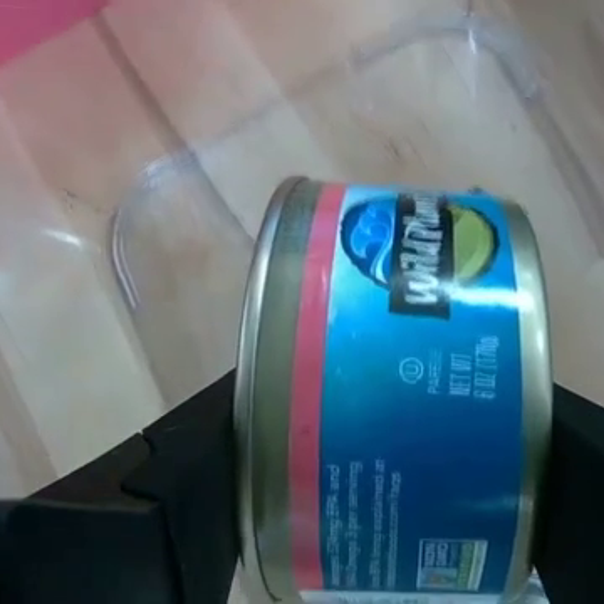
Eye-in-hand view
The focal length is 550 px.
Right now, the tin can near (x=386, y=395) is 3.4cm from the gripper tips.
